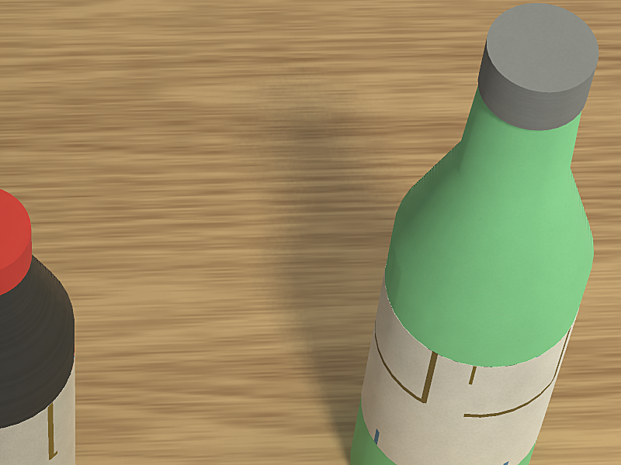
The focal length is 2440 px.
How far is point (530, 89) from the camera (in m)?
0.637
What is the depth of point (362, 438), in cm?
80.5
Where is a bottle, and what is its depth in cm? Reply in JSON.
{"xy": [486, 263], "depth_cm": 69.3}
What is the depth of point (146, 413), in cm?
83.9
